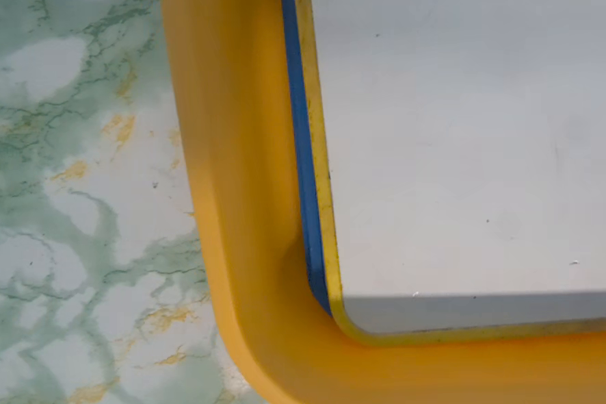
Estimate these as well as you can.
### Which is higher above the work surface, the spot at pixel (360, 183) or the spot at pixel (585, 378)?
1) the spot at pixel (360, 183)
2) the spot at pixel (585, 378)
2

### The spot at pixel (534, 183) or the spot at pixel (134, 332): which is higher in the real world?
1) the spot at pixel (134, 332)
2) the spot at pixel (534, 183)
2

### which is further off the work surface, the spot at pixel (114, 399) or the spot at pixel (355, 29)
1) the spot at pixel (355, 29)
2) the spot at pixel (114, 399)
1

